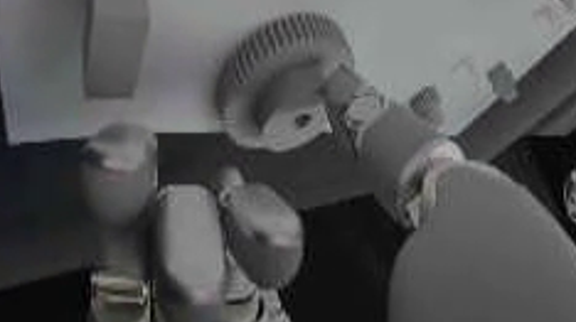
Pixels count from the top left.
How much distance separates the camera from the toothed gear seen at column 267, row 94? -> 117 mm
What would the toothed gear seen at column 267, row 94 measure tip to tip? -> 51 mm
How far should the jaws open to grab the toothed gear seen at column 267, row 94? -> 33 mm
